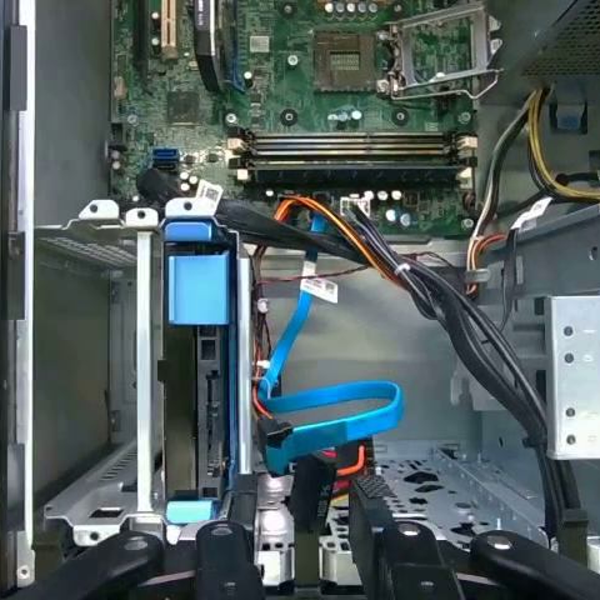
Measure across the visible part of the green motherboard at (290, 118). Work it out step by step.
Actual span ≈ 24.3 cm
Endpoints: (111, 118), (473, 118)
Apparent span = 473 − 111 = 362 px
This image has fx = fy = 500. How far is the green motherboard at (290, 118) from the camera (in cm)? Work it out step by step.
Distance from the camera = focal length × actual span / apparent span = 500 × 24.3 / 362 = 33.6 cm
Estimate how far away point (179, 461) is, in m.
0.19
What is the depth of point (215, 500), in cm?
18.5
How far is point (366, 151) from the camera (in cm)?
32.3
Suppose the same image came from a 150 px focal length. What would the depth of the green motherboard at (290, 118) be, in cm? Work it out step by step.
Distance from the camera = focal length × actual span / apparent span = 150 × 24.3 / 362 = 10.1 cm
